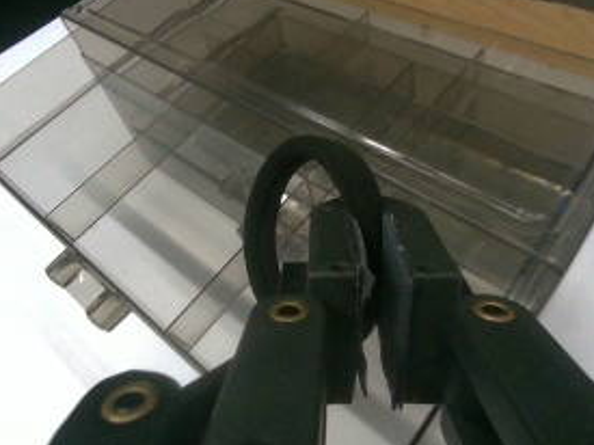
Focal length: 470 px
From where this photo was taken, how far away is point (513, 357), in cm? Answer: About 6.0 centimeters from the camera.
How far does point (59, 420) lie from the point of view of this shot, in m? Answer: Depth: 0.219 meters.
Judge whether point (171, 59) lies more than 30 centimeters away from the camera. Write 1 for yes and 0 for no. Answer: 0
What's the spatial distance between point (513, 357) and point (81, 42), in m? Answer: It comes to 0.233 meters.
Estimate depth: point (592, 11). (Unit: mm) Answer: Roughly 176 millimeters.
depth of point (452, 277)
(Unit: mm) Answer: 75 millimeters or so.
